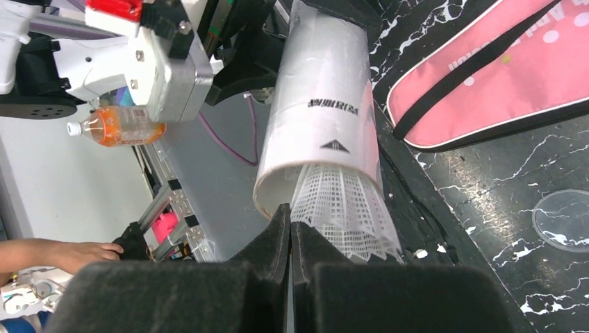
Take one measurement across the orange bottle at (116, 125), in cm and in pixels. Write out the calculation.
Physical span ≈ 9.0 cm
Opposite edges: (116, 106), (116, 145)
Span in pixels = 145 - 106 = 39 px
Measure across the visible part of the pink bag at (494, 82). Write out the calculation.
Physical span ≈ 13.0 cm
Opposite edges: (478, 17), (507, 134)
Span in pixels = √((507 - 478)² + (134 - 17)²) = 121 px
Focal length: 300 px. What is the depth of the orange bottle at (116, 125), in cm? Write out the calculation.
Distance = focal length × physical span / span in pixels = 300 × 9.0 / 39 = 69.2 cm
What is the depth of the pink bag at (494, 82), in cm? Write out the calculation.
Distance = focal length × physical span / span in pixels = 300 × 13.0 / 121 = 32.2 cm
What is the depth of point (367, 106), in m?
0.167
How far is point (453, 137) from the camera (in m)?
0.353
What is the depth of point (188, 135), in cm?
72.5
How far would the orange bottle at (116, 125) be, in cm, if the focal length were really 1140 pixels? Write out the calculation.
Distance = focal length × physical span / span in pixels = 1140 × 9.0 / 39 = 263.1 cm
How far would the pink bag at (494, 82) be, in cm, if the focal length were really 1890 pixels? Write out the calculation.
Distance = focal length × physical span / span in pixels = 1890 × 13.0 / 121 = 203.1 cm
